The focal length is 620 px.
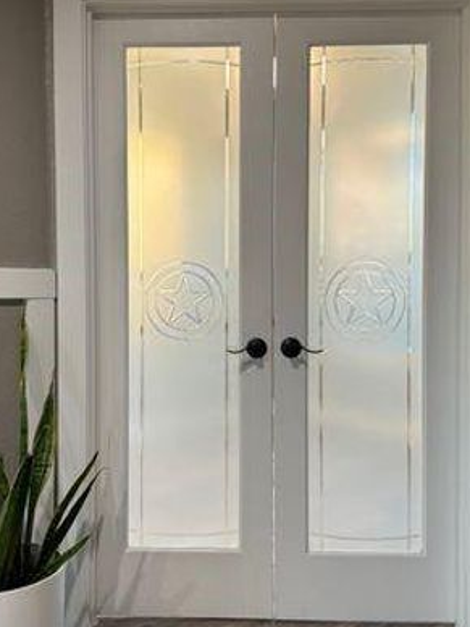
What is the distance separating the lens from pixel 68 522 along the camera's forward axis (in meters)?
1.65

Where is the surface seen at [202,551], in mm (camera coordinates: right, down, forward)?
(-105, 770, 1998)

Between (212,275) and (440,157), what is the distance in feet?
2.62

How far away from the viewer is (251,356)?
1.96 metres

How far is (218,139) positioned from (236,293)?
488 millimetres

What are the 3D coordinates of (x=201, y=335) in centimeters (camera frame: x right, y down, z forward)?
(-11, 7, 197)

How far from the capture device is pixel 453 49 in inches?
75.3

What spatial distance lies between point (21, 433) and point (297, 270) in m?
0.94

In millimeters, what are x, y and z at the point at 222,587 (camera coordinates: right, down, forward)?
(-42, 886, 2002)

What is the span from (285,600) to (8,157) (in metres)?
1.62

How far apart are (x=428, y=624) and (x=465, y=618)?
126 millimetres

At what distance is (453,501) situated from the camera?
6.44ft

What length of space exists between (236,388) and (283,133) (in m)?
0.82

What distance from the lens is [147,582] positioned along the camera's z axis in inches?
78.8

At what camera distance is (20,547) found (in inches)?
61.9

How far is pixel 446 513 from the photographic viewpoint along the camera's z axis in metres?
1.97

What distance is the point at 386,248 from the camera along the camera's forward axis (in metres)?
1.96

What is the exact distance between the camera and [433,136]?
193 cm
